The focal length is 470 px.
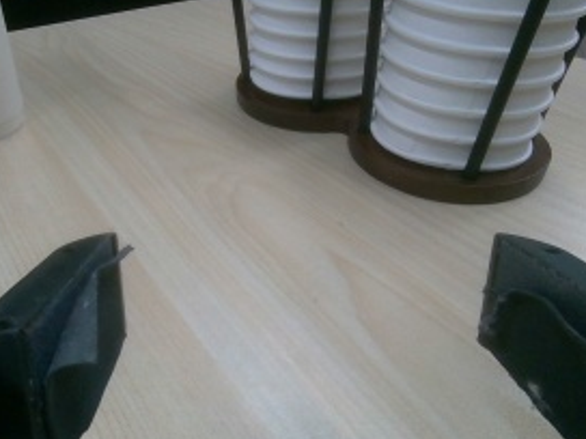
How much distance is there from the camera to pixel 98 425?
0.135m

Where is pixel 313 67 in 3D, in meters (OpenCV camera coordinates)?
(0.011, -0.087, 0.270)

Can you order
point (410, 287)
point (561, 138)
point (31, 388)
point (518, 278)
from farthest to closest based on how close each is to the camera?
point (561, 138)
point (410, 287)
point (518, 278)
point (31, 388)

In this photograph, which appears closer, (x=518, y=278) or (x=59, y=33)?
(x=518, y=278)

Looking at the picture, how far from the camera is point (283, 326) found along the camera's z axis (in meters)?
0.168

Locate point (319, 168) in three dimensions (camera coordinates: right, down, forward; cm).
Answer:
(1.4, -2.7, 25.2)

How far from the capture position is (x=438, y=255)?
20.1cm

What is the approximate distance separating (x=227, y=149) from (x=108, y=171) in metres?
0.066

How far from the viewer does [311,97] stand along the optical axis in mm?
279

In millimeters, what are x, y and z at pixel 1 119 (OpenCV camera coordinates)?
(-170, -58, 260)

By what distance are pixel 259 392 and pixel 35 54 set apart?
362 millimetres

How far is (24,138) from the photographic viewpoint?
267 millimetres

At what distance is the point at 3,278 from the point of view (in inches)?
7.08

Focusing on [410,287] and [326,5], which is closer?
[410,287]

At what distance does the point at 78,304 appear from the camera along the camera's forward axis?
7.2cm

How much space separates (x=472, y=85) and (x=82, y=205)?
7.24 inches

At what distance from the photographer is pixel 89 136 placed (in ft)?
0.887

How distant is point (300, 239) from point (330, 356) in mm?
60

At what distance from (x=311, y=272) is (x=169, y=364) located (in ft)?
0.220

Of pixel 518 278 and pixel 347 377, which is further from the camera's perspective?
pixel 347 377

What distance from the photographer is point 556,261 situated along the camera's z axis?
0.083 meters

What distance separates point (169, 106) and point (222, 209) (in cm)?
12.2

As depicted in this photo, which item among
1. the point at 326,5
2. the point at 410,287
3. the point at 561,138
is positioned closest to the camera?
the point at 410,287
